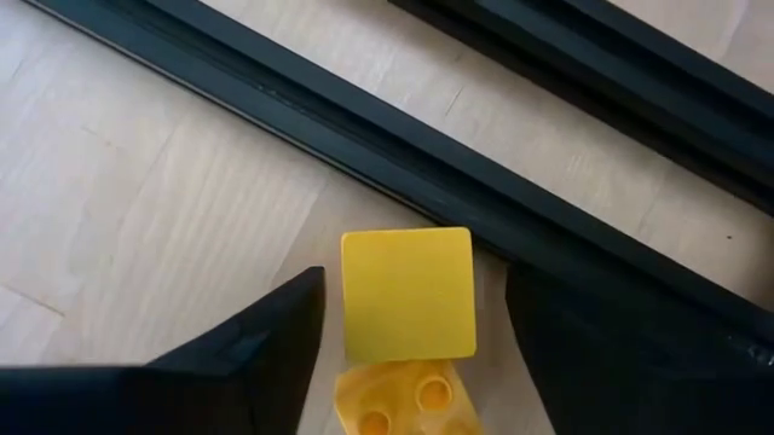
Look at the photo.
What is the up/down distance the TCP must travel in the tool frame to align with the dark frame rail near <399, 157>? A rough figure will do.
3 cm up
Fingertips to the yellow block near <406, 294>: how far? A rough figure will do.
2 cm
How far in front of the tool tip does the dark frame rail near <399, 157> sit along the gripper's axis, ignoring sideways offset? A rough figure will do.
1 cm
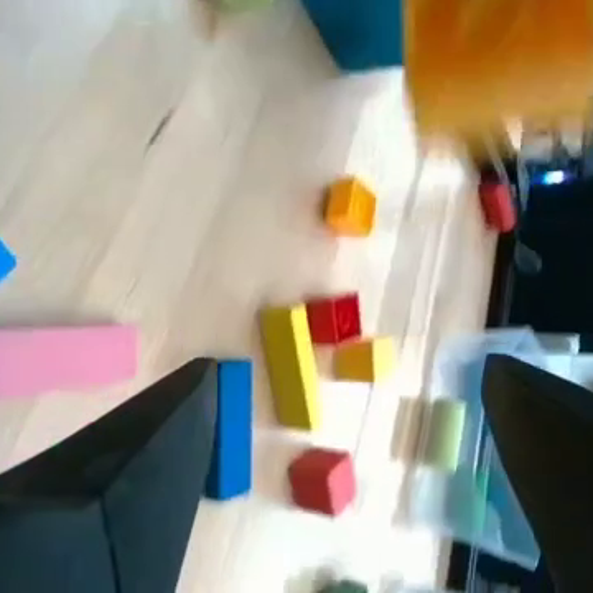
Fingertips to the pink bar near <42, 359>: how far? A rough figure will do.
14 cm
